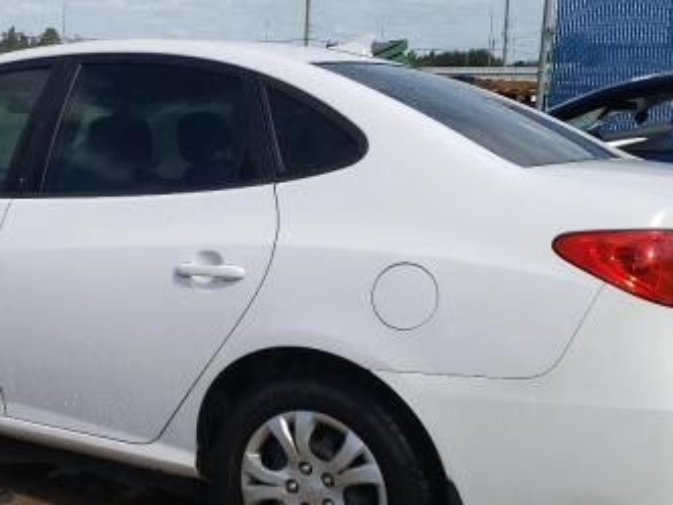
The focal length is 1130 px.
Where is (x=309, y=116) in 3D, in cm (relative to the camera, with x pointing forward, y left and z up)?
(345, 9, 41)

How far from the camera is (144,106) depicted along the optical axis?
12.4 ft

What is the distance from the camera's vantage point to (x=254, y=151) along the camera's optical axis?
349 centimetres

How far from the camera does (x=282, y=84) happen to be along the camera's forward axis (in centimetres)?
354

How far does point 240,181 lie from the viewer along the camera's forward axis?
11.4 feet

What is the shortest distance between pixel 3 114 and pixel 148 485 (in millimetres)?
1522

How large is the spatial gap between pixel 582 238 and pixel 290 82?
41.9 inches

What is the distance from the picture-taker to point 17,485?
4261 mm

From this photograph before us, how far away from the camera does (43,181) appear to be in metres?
3.84

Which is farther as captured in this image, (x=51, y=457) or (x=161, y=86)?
(x=51, y=457)

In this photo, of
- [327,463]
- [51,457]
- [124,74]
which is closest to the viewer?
[327,463]

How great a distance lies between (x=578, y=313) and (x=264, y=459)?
41.3 inches

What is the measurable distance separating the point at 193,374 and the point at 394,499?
74 cm

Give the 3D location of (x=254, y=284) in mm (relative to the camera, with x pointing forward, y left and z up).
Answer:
(3305, 241, -95)

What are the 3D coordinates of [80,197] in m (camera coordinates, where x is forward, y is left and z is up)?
(3.73, 0.86, 0.18)

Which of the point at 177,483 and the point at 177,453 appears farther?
the point at 177,483

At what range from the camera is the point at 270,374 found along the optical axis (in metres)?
3.37

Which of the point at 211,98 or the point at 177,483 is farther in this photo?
the point at 177,483

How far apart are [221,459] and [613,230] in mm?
1348

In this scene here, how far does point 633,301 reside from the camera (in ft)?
9.66

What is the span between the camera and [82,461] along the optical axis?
4.55 m

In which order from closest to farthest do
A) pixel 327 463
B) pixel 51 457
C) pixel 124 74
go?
pixel 327 463 → pixel 124 74 → pixel 51 457

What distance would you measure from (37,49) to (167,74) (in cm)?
64
